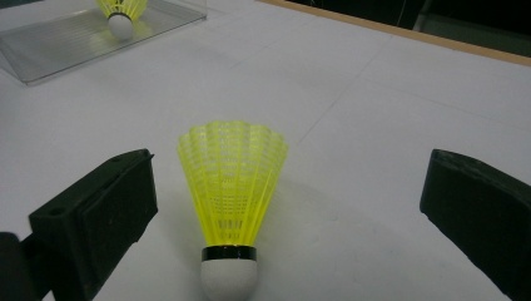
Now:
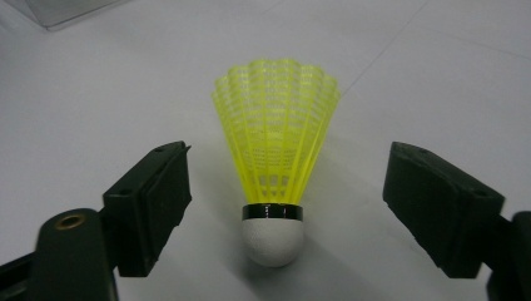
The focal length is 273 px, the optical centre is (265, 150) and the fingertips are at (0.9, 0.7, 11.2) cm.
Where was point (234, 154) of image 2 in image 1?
[195, 202]
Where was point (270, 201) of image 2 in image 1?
[226, 243]
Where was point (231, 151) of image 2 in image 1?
[192, 198]
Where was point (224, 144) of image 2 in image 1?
[188, 192]
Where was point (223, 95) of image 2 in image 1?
[185, 150]
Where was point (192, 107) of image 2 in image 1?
[162, 156]
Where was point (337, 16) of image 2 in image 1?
[296, 72]
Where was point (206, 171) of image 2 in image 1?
[173, 215]
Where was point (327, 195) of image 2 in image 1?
[283, 234]
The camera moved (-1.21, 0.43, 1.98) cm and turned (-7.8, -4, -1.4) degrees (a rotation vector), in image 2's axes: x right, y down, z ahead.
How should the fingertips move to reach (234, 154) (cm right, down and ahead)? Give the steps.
Same point in image 1: (195, 202)
Lens distortion: small
Corrected for the turn = (195, 202) rotated by (7.8, 4, 1.4) degrees = (215, 162)
Parallax in x = 215 - 234 = -19 px
Pixels from centre = 215 - 265 = -50 px
Depth = (focal length * move right - pixels from centre * move ahead) / parallax = (273 * (-1.21) - (-50) * 1.98) / (-19) = (-330.33 - (-99)) / (-19) = -231.33 / (-19) = 12.2 cm
Right of the camera = (x - centre x) * depth / focal length = (234 - 265) * 12.2 / 273 = -1.4 cm
Down from the camera = (y - centre y) * depth / focal length = (154 - 150) * 12.2 / 273 = 0.2 cm
Offset = (right, down, depth) - fingertips = (-1.4, 0.2, 12.2) - (0.9, 0.7, 11.2) = (-2.3, -0.5, 1.0) cm
Between the fingers? maybe
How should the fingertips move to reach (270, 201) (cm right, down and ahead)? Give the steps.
Same point in image 1: (226, 243)
Lens distortion: small
Corrected for the turn = (226, 243) rotated by (7.8, 4, 1.4) degrees = (245, 202)
Parallax in x = 245 - 270 = -25 px
Pixels from centre = 245 - 265 = -20 px
Depth = (focal length * move right - pixels from centre * move ahead) / parallax = (273 * (-1.21) - (-20) * 1.98) / (-25) = (-330.33 - (-39.6)) / (-25) = -290.73 / (-25) = 11.6 cm
Right of the camera = (x - centre x) * depth / focal length = (270 - 265) * 11.6 / 273 = 0.2 cm
Down from the camera = (y - centre y) * depth / focal length = (201 - 150) * 11.6 / 273 = 2.2 cm
Offset = (right, down, depth) - fingertips = (0.2, 2.2, 11.6) - (0.9, 0.7, 11.2) = (-0.7, 1.5, 0.4) cm
Between the fingers? maybe
